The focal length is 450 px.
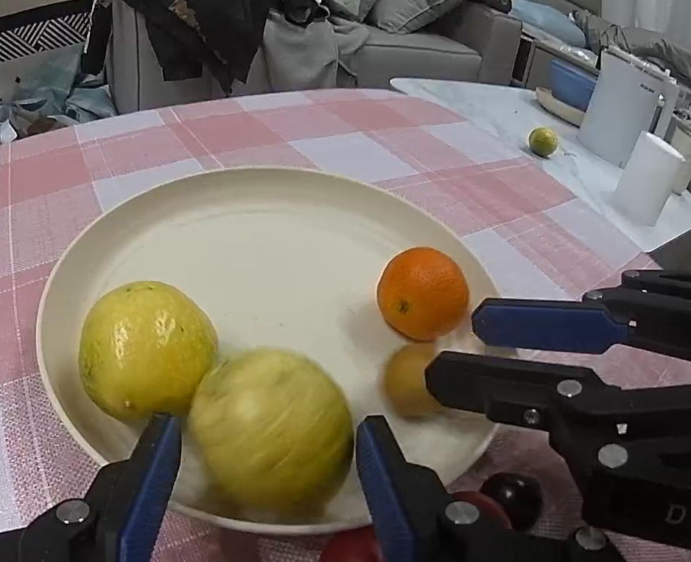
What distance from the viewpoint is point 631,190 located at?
0.597m

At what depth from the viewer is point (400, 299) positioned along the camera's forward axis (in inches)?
7.16

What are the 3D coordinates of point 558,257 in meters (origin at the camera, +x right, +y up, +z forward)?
(0.147, 0.017, 0.287)

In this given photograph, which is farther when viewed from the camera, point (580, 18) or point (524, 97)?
point (580, 18)

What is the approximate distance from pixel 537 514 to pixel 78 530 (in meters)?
0.143

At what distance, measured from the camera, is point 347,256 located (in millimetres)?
235

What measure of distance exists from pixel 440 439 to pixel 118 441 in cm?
11.2

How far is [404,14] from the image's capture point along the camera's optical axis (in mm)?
1345

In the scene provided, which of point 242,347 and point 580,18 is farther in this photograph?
point 580,18

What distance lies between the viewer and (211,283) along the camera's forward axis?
20.2 centimetres

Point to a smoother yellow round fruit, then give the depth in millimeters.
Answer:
[146,348], 124 millimeters

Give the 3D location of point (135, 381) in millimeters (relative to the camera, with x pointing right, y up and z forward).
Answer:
(-61, -30, 121)

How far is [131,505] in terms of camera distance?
0.235 feet

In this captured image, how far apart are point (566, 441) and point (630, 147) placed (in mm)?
899

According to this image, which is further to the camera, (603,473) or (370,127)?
(370,127)

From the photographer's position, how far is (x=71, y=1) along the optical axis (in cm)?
114.7

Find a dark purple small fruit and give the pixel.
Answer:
[514,498]

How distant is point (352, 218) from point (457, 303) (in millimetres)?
90

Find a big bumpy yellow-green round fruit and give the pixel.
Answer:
(273, 428)

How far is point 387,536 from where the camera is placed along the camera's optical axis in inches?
3.33
